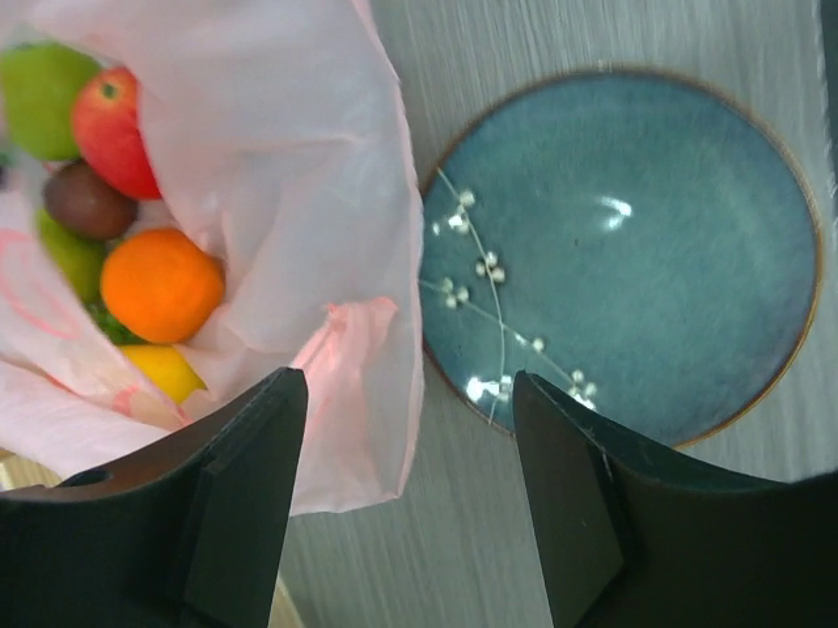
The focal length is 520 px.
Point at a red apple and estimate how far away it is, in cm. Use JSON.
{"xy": [110, 124], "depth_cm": 29.7}
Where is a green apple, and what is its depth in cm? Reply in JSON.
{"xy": [39, 89], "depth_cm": 32.2}
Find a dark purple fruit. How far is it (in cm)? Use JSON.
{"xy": [85, 199], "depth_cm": 33.7}
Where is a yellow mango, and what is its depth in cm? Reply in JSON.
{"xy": [164, 370], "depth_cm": 31.4}
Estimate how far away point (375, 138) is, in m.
0.23
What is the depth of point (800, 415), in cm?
27.4
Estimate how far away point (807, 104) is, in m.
0.25
